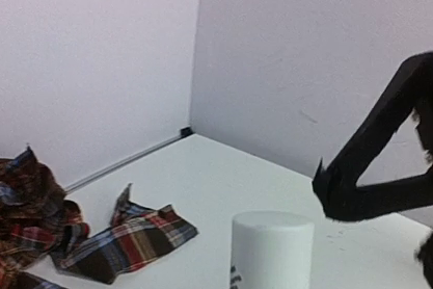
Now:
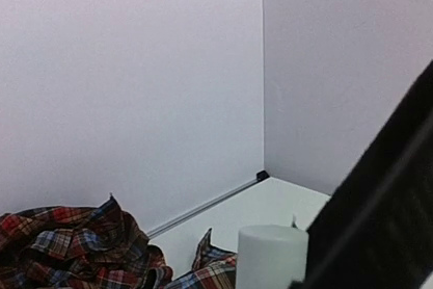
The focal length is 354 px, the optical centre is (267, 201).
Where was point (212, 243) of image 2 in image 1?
[131, 199]
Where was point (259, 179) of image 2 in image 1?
[182, 135]
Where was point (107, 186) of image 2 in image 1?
[22, 137]
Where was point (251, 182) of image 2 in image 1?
[174, 138]
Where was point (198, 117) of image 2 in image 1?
[124, 67]
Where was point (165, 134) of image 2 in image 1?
[88, 83]
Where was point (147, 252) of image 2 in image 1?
[64, 207]
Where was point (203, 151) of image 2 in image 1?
[126, 103]
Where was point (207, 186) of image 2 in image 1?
[128, 140]
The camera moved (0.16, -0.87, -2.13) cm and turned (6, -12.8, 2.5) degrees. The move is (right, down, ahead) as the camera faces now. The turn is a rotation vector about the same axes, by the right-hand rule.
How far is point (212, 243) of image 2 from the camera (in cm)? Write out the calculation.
In image 1: (131, 199)
Lens distortion: too large to triangulate
Estimated depth ~ 61.6 cm
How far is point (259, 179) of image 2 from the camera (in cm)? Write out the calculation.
In image 1: (182, 135)
Lens distortion: small
Corrected for the turn = (182, 135) rotated by (-6, 12.8, -2.5) degrees = (261, 176)
Disparity in y = 176 - 179 = -3 px, too small to triangulate
Estimated depth ~ 89.6 cm
